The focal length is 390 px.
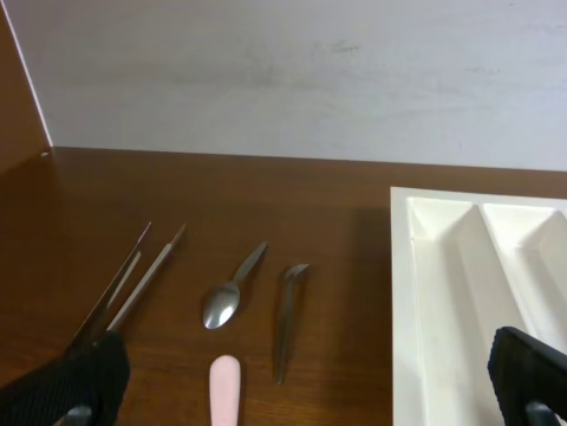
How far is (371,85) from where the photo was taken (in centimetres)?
54.7

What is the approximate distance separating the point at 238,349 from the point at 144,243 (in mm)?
193

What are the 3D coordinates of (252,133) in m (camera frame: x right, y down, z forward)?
(-0.049, -0.127, 0.619)

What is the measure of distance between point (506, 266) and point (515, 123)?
324 millimetres

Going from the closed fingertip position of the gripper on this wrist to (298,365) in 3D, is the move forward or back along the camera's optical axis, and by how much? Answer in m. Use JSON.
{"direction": "forward", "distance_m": 0.196}

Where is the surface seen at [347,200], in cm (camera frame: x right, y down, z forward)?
(8.6, -1.6, 50.2)

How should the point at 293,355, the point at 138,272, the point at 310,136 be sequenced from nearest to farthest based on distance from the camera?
the point at 293,355
the point at 138,272
the point at 310,136

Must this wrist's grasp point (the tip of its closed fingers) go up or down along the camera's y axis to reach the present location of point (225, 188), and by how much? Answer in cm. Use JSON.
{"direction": "up", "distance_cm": 6.8}

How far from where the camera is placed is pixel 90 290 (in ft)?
1.23

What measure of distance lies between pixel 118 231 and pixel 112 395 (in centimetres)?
40.2

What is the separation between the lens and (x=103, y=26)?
22.82 inches

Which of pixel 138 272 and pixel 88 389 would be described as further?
pixel 138 272

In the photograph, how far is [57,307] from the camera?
0.36 metres

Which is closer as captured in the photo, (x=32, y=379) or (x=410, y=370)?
(x=32, y=379)

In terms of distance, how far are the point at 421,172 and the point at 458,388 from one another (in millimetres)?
363

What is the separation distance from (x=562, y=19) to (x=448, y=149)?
21.3 cm

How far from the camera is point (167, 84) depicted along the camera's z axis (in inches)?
23.83

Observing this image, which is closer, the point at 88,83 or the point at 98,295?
the point at 98,295

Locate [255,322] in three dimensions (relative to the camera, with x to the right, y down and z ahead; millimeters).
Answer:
(-23, 93, 330)

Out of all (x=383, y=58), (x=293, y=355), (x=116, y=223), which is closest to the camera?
(x=293, y=355)

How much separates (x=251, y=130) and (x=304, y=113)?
9.1 centimetres

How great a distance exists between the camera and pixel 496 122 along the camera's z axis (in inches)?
21.15

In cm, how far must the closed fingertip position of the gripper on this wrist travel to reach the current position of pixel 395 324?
17.4

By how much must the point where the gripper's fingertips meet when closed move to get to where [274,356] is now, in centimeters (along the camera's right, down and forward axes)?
(-1.3, 7.8, 20.3)

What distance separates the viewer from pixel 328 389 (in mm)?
272

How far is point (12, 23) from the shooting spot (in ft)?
1.98

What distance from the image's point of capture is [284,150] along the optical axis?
24.57 inches
